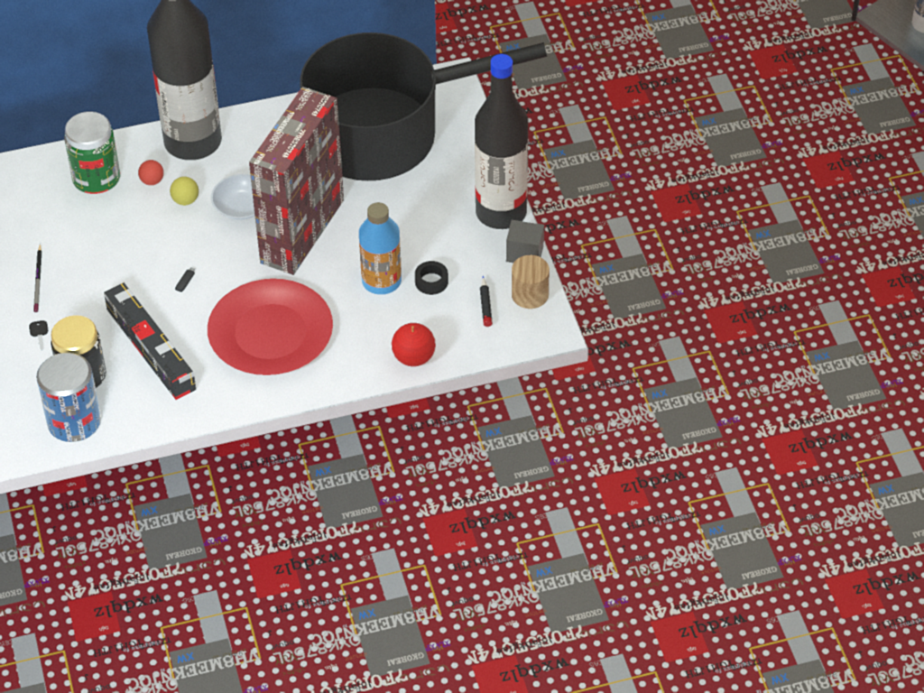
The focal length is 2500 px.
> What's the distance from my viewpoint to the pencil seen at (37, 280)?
Roughly 358 cm.
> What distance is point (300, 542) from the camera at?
Depth: 427 cm.
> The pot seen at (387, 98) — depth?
That's 381 cm.
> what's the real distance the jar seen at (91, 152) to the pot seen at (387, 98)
Approximately 47 cm.
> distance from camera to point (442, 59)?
Depth: 502 cm.
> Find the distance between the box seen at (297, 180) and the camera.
348 cm, roughly.
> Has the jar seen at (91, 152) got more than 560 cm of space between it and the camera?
no
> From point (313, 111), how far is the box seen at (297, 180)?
It's about 10 cm.
